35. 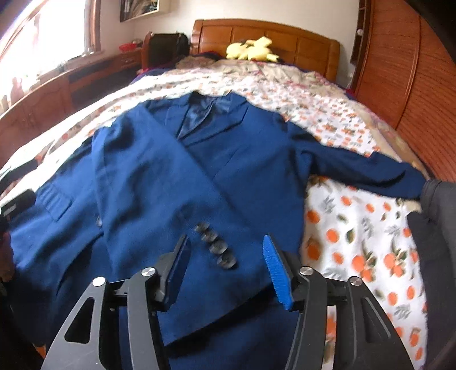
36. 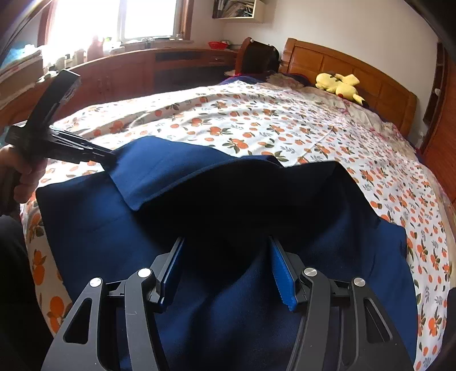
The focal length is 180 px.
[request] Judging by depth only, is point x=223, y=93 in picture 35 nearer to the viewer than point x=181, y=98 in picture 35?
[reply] No
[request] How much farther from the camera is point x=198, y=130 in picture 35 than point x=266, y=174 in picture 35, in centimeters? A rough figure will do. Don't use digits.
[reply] Twelve centimetres
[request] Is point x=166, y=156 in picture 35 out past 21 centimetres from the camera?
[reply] Yes
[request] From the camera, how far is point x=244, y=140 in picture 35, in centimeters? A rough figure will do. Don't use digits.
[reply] Thirty-two centimetres
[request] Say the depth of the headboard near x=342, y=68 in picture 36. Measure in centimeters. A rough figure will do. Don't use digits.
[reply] One hundred seven centimetres
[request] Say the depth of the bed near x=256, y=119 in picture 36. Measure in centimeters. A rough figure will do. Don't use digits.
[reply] Forty-eight centimetres
